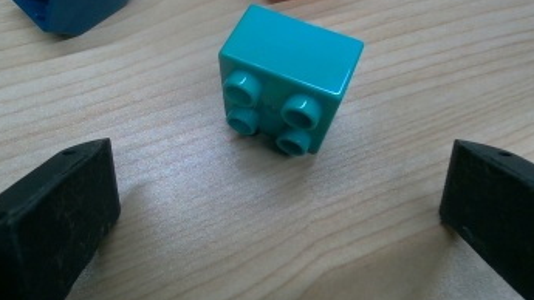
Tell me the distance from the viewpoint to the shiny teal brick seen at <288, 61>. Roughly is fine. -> Depth: 8 cm.
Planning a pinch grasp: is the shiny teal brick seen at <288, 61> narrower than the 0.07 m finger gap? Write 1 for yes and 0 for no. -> 1
